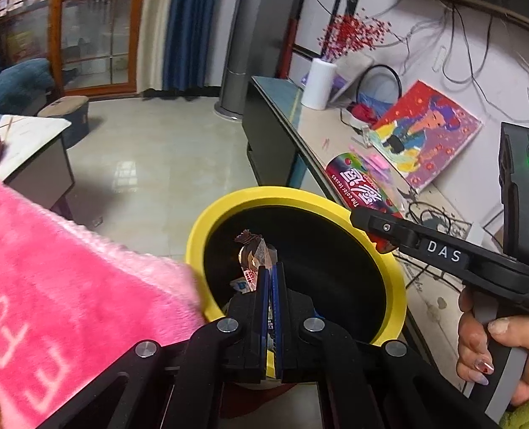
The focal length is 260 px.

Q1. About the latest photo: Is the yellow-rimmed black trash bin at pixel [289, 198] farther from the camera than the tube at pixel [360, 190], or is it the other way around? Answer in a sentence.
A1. Comparing the tube at pixel [360, 190] and the yellow-rimmed black trash bin at pixel [289, 198], the more distant object is the yellow-rimmed black trash bin.

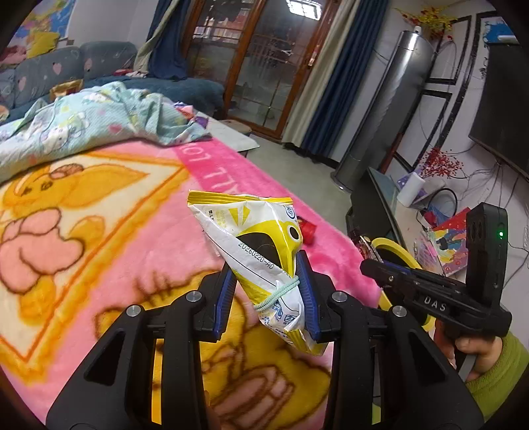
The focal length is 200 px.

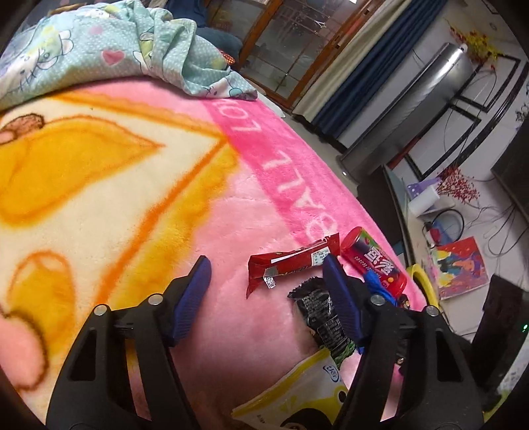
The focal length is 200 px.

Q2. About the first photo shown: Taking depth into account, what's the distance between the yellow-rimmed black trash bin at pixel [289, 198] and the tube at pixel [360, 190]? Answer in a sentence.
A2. The distance of the yellow-rimmed black trash bin at pixel [289, 198] from the tube at pixel [360, 190] is about 17.7 centimeters.

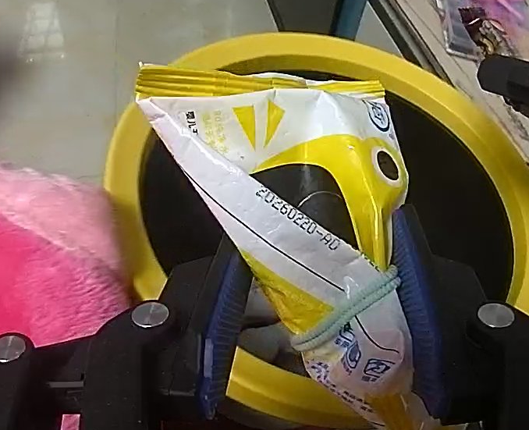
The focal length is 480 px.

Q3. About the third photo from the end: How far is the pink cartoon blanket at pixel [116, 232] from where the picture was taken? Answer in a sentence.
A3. The pink cartoon blanket at pixel [116, 232] has a depth from the camera of 20.3 centimeters.

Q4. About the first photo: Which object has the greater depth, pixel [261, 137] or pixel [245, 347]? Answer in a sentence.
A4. As for pixel [261, 137] and pixel [245, 347], the farther away is pixel [261, 137].

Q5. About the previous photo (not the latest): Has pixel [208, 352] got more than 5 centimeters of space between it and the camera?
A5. yes

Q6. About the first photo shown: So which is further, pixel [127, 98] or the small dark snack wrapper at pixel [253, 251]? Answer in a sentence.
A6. Of pixel [127, 98] and the small dark snack wrapper at pixel [253, 251], the one with the larger depth is pixel [127, 98].

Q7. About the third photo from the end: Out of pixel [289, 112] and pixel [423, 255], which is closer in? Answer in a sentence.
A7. Weighing pixel [289, 112] against pixel [423, 255] for camera distance, the nearer is pixel [423, 255].

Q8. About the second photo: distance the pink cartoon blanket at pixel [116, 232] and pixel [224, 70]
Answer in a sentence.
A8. The segment joining the pink cartoon blanket at pixel [116, 232] and pixel [224, 70] has a length of 257.0 centimeters.

